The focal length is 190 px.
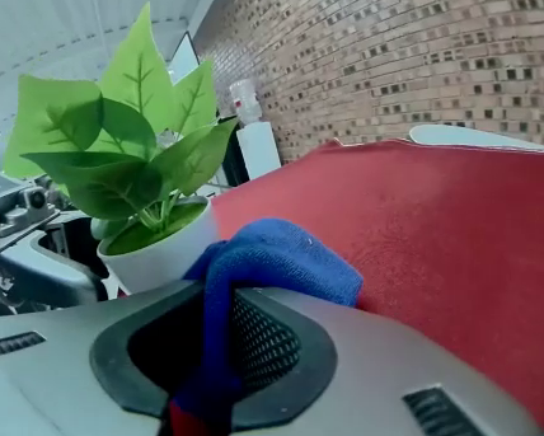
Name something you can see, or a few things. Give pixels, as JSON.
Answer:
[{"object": "pot", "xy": [154, 252]}, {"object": "blue cloth", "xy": [271, 254]}]

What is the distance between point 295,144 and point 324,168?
2.043 metres

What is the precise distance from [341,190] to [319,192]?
1.66 inches

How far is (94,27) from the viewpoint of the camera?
135.5cm

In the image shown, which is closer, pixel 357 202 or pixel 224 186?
pixel 357 202

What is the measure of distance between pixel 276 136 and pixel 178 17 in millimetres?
3520

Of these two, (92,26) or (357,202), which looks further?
(92,26)

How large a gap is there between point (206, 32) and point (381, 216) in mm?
3940

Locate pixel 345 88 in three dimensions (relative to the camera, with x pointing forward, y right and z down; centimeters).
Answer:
(152.6, 72.7, -112.3)

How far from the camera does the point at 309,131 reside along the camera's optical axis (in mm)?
2103

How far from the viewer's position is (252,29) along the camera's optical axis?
5.697 feet

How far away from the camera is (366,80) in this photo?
1356mm

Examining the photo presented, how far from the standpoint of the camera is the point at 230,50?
2187mm

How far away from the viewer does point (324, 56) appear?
1.454m

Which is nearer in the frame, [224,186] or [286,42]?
[286,42]

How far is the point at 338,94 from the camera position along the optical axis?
161.0 cm

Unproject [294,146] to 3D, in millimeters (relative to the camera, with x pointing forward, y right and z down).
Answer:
(2403, 312, -897)

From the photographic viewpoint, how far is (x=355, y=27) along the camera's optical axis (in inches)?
43.81
